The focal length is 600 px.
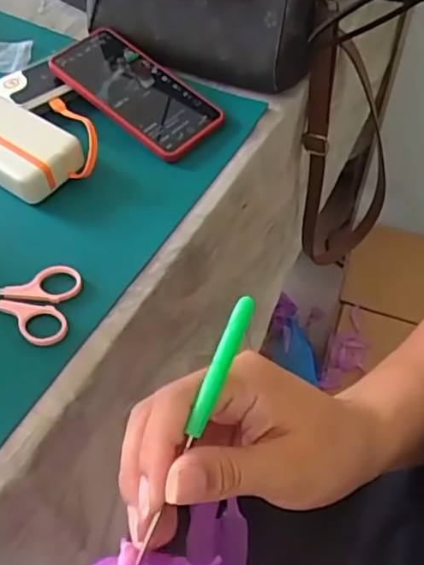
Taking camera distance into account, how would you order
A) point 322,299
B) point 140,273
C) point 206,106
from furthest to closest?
point 322,299, point 206,106, point 140,273

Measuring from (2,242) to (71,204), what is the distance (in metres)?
0.064

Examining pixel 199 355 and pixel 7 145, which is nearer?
pixel 7 145

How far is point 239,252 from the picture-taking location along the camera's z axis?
623 mm

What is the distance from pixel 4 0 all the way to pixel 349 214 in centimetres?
94.3

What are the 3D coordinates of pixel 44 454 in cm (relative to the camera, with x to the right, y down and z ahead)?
(-11.0, 11.3, 40.1)

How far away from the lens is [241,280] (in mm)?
677

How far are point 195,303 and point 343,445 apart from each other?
1.012 feet

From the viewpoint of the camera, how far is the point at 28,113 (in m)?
0.517

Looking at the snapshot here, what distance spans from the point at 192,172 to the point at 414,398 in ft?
0.929

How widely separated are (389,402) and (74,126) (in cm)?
35.6

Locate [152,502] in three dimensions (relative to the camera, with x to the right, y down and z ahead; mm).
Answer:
(-23, 86, 240)

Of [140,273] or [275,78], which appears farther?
[275,78]

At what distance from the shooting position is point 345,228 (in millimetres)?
1432

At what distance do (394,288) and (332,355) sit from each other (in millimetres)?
428

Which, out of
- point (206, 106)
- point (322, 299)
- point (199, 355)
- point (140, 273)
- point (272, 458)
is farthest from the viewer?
point (322, 299)

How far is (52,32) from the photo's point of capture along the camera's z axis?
64.3 centimetres

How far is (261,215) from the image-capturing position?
2.068 ft

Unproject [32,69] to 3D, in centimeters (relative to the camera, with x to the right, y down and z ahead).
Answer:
(-17.6, -20.8, 57.3)

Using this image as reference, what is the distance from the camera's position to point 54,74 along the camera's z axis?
0.560 m

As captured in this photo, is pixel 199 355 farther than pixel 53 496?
Yes

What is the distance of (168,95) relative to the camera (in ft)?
1.788

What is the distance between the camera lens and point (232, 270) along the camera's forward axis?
0.634 meters
